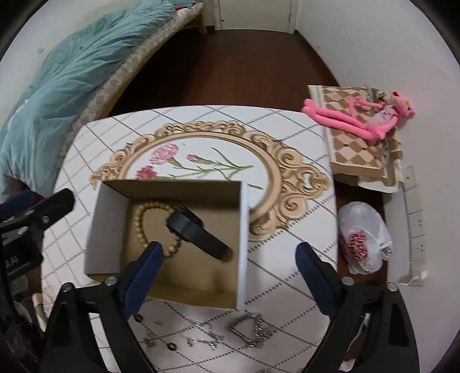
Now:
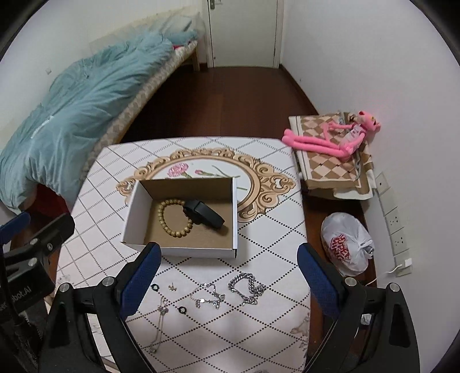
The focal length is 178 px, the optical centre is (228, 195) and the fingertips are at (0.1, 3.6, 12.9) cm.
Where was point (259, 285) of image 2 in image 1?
[268, 326]
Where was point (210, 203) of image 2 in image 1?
[209, 210]
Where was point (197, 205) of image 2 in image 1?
[185, 226]
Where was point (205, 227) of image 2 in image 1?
[199, 249]
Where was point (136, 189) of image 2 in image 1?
[99, 194]
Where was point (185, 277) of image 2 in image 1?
[174, 311]
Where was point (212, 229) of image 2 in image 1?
[209, 255]
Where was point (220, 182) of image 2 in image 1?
[221, 185]
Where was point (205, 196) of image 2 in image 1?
[202, 199]
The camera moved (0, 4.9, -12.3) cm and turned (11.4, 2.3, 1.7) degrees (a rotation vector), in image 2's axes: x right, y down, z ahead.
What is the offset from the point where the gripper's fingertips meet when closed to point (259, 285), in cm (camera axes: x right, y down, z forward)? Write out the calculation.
Match in image 1: (268, 326)
Lens distortion: too large to triangulate
Depth: about 26.4 cm
Right of the camera: about 5.2 cm
Down from the camera: about 15.0 cm
From the fingertips = (right, down, depth) - fingertips = (5.2, 15.0, 26.4) - (0.1, 3.6, 12.9) = (5.1, 11.4, 13.5) cm
Between the fingers? no
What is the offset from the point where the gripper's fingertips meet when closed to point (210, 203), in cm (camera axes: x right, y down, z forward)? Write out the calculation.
Match in image 1: (209, 210)
Lens distortion: small
Corrected for the turn = (209, 210) rotated by (-11.4, -2.3, -1.7) degrees = (202, 248)
Disparity in y = 248 - 203 = 45 px
Pixels from centre = 248 - 195 = 53 px
Depth = (focal length * move down - pixels from centre * move ahead) / disparity = (178 * 4.9 - 53 * (-12.3)) / 45 = (872.2 - (-651.9)) / 45 = 1524.1 / 45 = 33.9 cm
Right of the camera = (x - centre x) * depth / focal length = (210 - 228) * 33.9 / 178 = -3.4 cm
Down from the camera = (y - centre y) * depth / focal length = (203 - 195) * 33.9 / 178 = 1.5 cm
From the fingertips = (right, down, depth) - fingertips = (-3.4, 1.5, 33.9) - (0.1, 3.6, 12.9) = (-3.5, -2.1, 21.0) cm
Between the fingers? no
